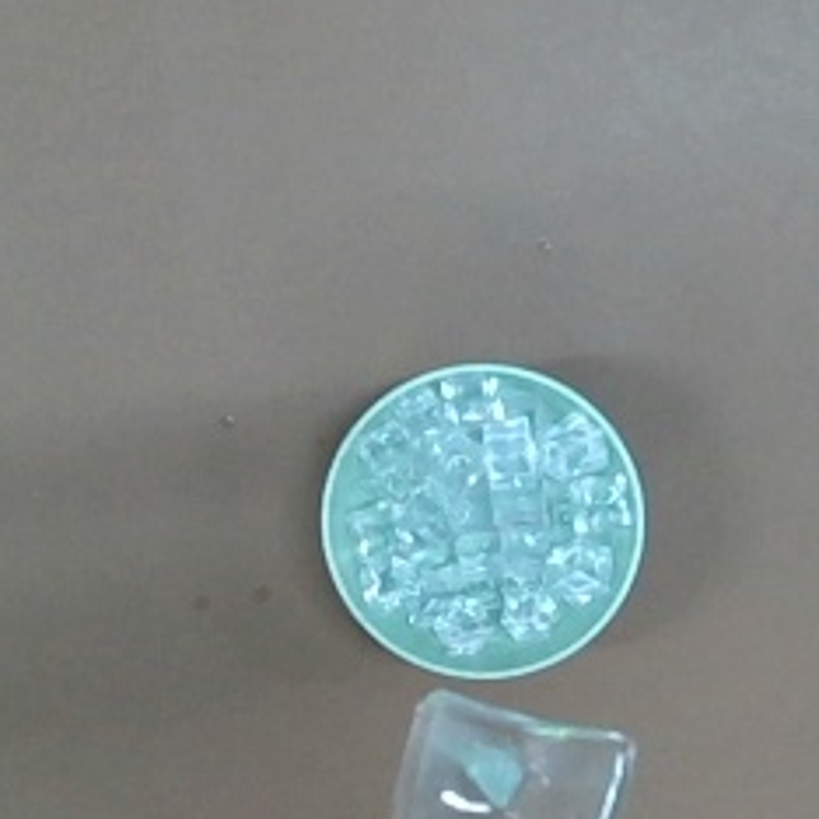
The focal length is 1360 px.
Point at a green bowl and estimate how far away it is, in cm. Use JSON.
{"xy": [369, 484], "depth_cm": 57.3}
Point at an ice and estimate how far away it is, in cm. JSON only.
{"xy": [509, 799], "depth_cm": 16.7}
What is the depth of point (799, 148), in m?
0.596
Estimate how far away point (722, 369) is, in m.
0.611
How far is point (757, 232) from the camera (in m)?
0.602
